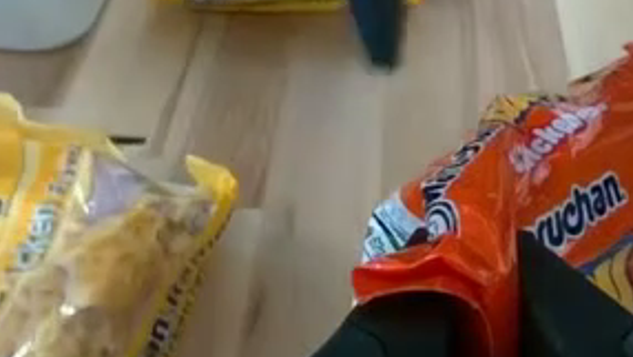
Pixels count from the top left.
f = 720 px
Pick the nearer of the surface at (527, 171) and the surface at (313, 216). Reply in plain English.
Measured from the camera, the closer of the surface at (527, 171) and the surface at (313, 216) is the surface at (527, 171).
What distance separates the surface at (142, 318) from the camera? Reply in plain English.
Along the camera's viewing axis, the surface at (142, 318) is 217 mm out.
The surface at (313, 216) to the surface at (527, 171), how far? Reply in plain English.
The direct distance between the surface at (313, 216) and the surface at (527, 171) works out to 160 mm.
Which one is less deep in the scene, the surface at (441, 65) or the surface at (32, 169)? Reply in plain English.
Comparing how far the surface at (441, 65) and the surface at (32, 169) are from the camera, the nearer is the surface at (32, 169).
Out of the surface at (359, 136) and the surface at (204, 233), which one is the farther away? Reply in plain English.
Depth comparison of the surface at (359, 136) and the surface at (204, 233): the farther is the surface at (359, 136).
